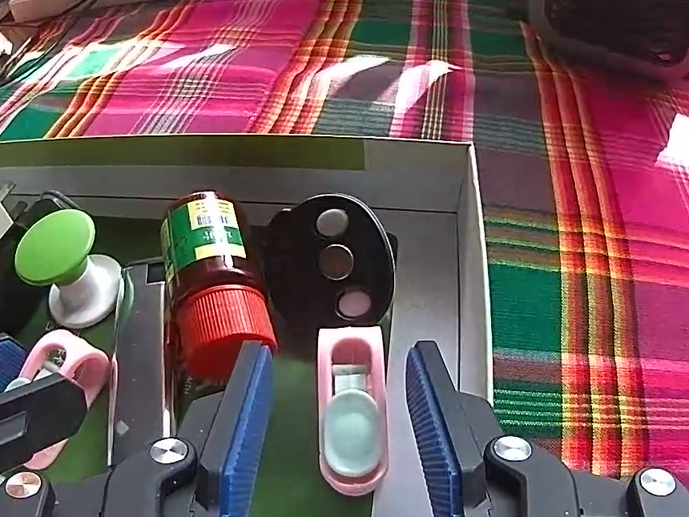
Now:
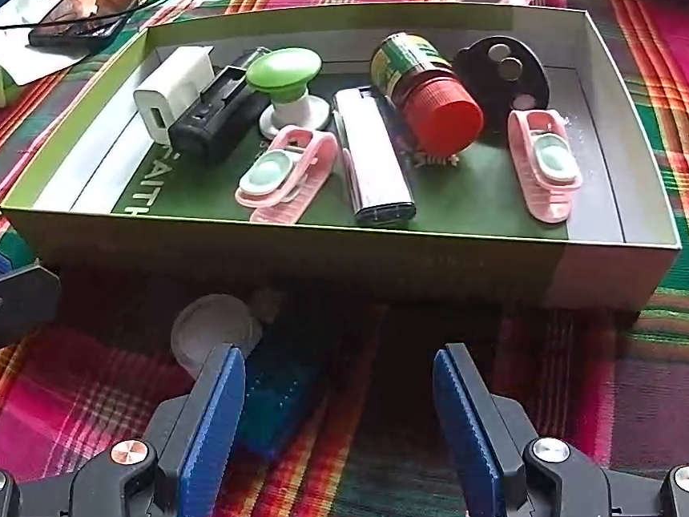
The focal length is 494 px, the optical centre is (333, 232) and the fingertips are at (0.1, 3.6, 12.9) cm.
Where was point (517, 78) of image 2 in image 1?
[344, 275]
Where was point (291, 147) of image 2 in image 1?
[48, 365]
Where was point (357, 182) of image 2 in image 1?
[116, 418]
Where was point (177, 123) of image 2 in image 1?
out of view
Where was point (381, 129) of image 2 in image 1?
[160, 333]
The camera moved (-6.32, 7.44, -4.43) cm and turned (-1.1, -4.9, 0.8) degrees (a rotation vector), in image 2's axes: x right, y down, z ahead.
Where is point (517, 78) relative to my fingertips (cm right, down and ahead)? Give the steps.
Match in image 1: (344, 275)
Lens distortion: too large to triangulate
Estimated depth ≈ 19.6 cm
Right of the camera ≈ 8.0 cm
Down from the camera ≈ -6.7 cm
Offset = (right, down, depth) − fingertips = (8.0, -6.7, 19.6) − (0.1, 3.6, 12.9) = (7.9, -10.3, 6.7) cm
Between the fingers? no
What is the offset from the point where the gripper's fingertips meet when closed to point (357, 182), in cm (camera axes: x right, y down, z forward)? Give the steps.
Match in image 1: (116, 418)
Lens distortion: too large to triangulate
Estimated depth ≈ 18.1 cm
Right of the camera = (x − centre x) × depth ÷ focal length = (357 − 333) × 18.1 ÷ 494 = 0.9 cm
Down from the camera = (y − centre y) × depth ÷ focal length = (182 − 232) × 18.1 ÷ 494 = -1.8 cm
Offset = (right, down, depth) − fingertips = (0.9, -1.8, 18.1) − (0.1, 3.6, 12.9) = (0.8, -5.4, 5.2) cm
Between the fingers? no
